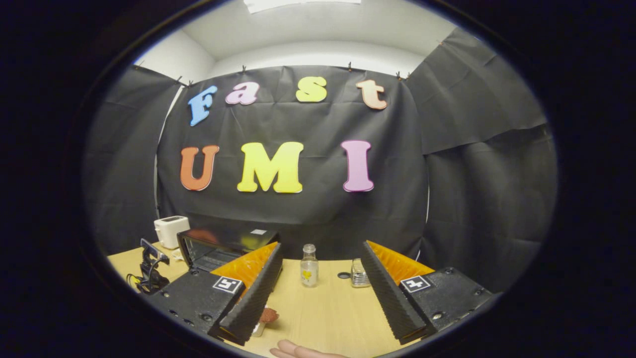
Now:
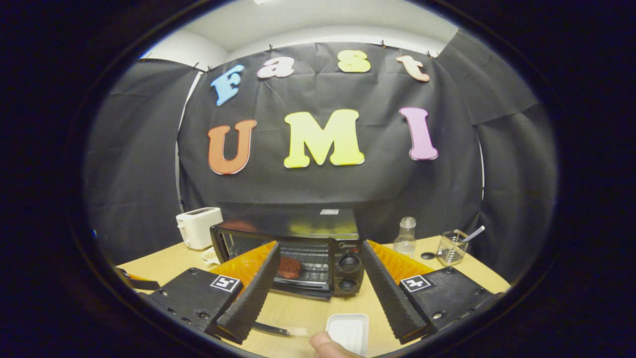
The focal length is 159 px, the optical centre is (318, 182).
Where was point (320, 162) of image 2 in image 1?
[265, 188]
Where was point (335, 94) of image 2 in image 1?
[286, 126]
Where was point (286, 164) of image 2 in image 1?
[238, 188]
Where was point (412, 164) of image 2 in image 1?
[346, 195]
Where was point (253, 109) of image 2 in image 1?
[218, 134]
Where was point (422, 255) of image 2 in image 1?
[339, 275]
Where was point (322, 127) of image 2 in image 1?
[270, 158]
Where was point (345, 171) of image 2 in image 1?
[285, 198]
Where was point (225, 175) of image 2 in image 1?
[193, 191]
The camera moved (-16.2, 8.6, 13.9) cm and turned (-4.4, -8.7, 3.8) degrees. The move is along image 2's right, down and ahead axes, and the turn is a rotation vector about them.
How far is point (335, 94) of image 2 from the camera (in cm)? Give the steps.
In image 1: (286, 126)
Lens distortion: too large to triangulate
Depth by eye ≈ 68.6 cm
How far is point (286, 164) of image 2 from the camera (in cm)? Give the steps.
In image 1: (238, 188)
Lens distortion: too large to triangulate
Depth by eye ≈ 70.9 cm
